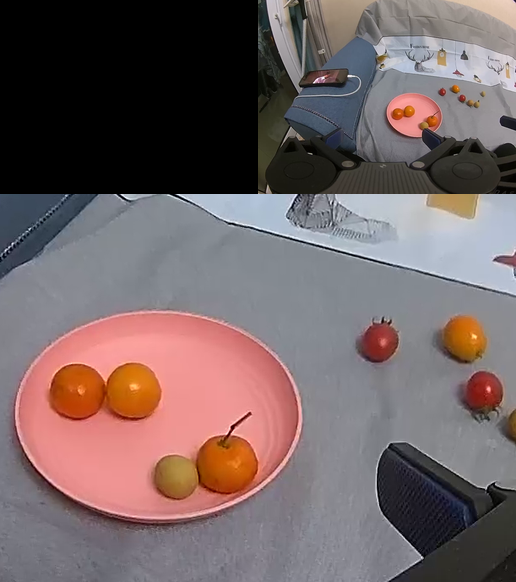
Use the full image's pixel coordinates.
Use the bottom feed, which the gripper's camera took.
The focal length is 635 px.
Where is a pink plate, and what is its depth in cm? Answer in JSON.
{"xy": [221, 339], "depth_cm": 50.0}
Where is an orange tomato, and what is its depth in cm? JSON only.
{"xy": [465, 339], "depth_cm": 49.5}
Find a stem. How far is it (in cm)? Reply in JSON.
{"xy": [234, 426], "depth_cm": 43.6}
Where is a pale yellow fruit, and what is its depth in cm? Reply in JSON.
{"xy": [174, 478], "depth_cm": 39.0}
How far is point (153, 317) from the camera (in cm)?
51.1
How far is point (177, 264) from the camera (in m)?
0.615
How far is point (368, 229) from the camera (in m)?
0.671
